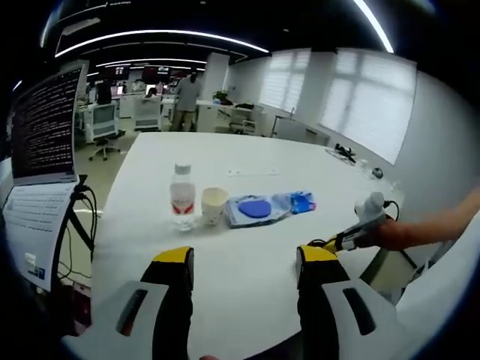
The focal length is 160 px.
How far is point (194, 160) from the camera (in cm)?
70.6
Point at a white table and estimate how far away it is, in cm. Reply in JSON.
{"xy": [247, 169], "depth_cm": 74.5}
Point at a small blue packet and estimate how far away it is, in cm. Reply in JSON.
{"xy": [302, 202], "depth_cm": 58.1}
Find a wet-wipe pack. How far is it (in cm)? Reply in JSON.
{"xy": [253, 209], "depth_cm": 48.6}
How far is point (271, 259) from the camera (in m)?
0.353
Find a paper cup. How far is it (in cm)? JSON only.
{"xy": [214, 206], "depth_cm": 36.1}
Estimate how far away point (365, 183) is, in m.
1.008
